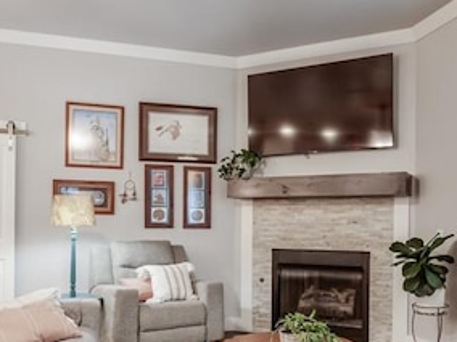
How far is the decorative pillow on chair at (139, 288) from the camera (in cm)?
425.8
